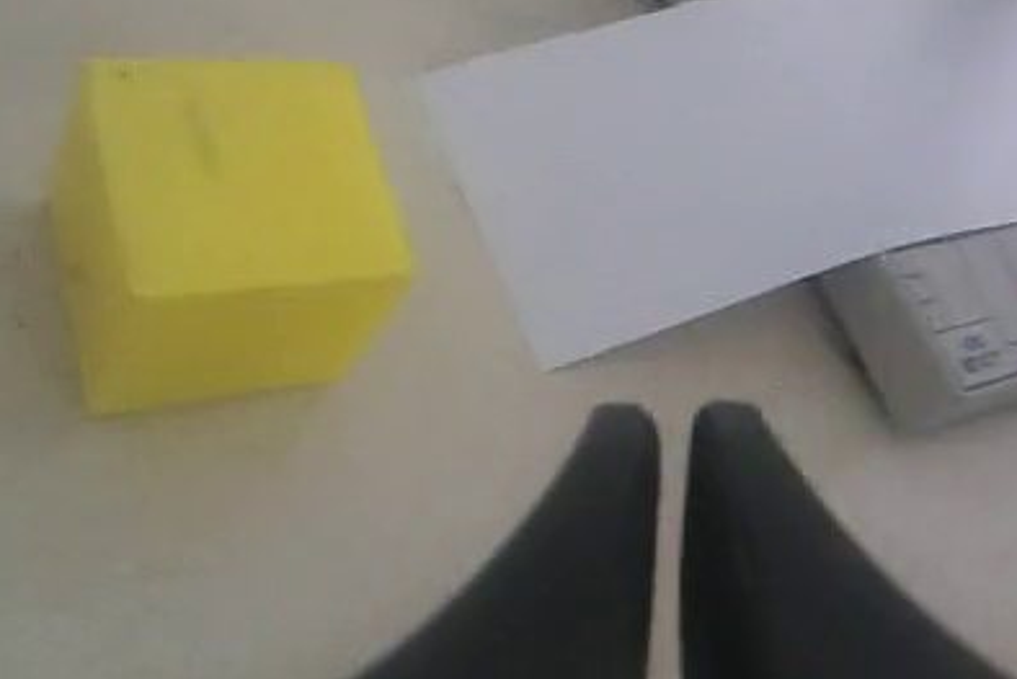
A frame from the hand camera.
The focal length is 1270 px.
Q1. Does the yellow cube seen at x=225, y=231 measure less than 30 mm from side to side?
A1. no

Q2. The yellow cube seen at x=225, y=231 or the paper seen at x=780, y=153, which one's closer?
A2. yellow cube

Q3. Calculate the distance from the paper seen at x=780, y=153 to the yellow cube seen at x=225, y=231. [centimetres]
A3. 19.4

